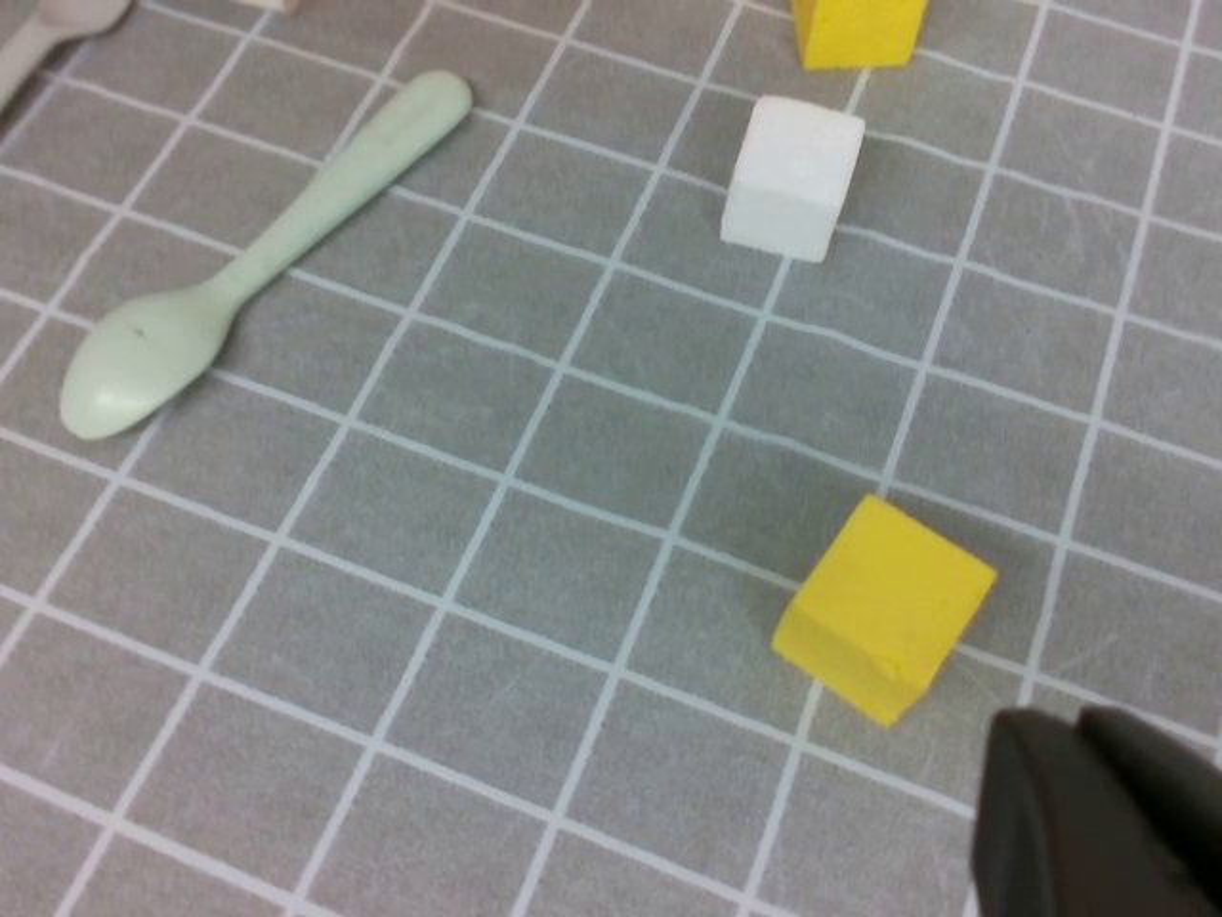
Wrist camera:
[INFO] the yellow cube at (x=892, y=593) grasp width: 3.4 cm.
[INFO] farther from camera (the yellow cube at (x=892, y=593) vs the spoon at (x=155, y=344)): The spoon.
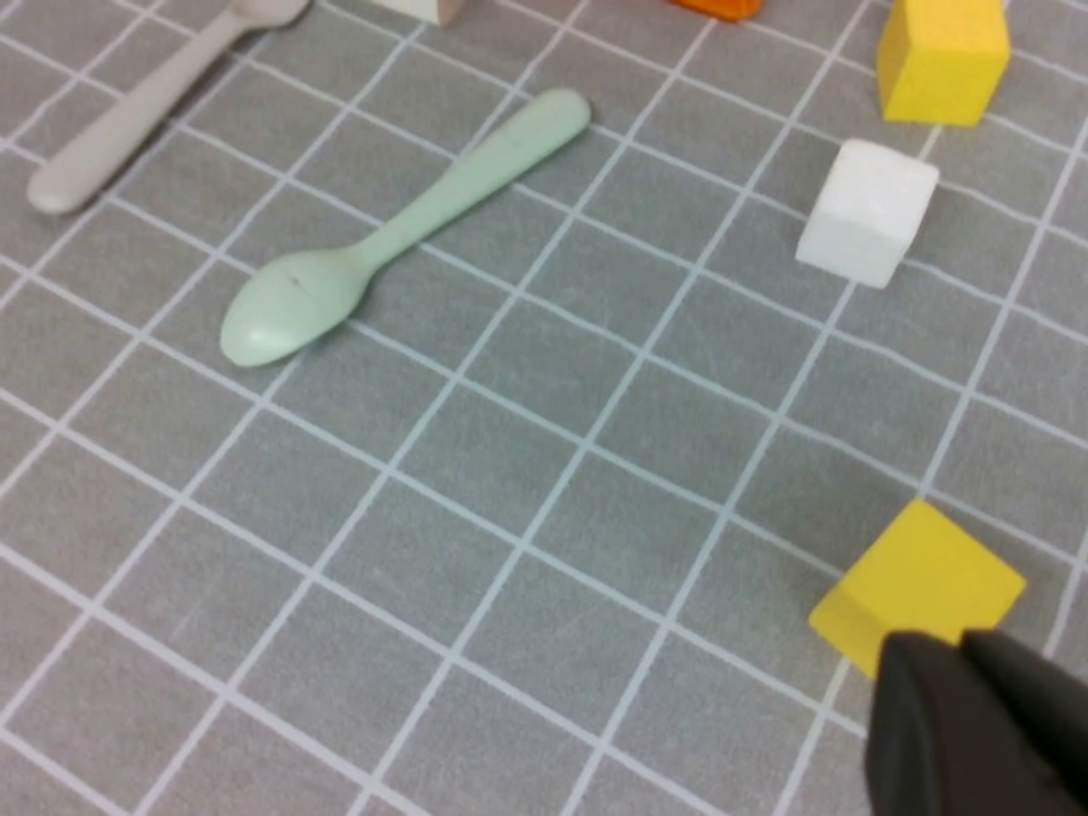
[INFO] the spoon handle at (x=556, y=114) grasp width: 1.5 cm.
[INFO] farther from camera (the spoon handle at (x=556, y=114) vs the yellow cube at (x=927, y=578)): The spoon handle.
